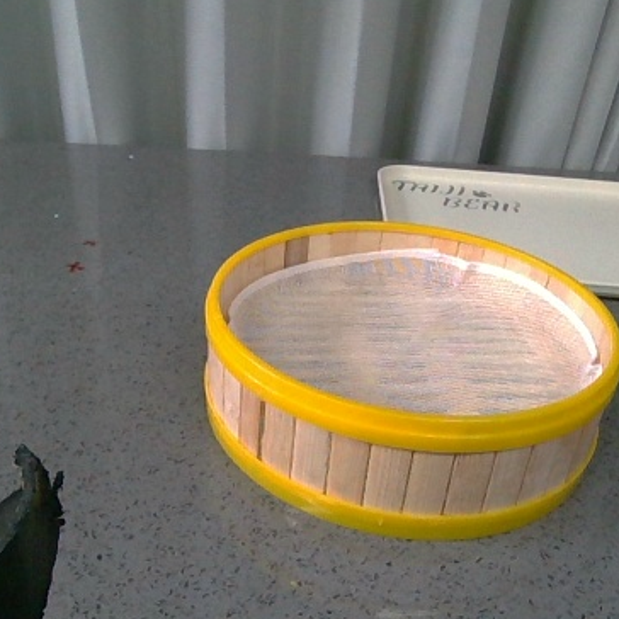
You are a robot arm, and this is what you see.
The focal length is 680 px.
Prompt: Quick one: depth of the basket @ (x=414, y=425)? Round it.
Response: Approx. 0.27 m.

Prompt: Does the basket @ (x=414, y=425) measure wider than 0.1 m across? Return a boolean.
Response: True

